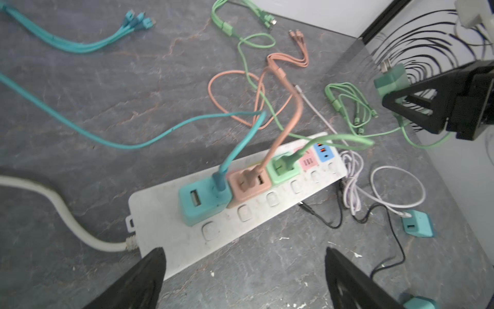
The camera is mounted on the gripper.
quick check: the mint plug near [283, 167] left or right of the tool tip
=> Right.
quick check: the teal plug near [201, 203] left or right of the tool tip
=> Left.
How far is it from the fingertips to the pink plug near [249, 185]?
=> 53 mm.
Estimate how far from the lens the mint plug near [283, 167] is.
=> 165 mm.
Could you estimate how far the teal plug near [201, 203] is from the camera?
=> 138 mm.
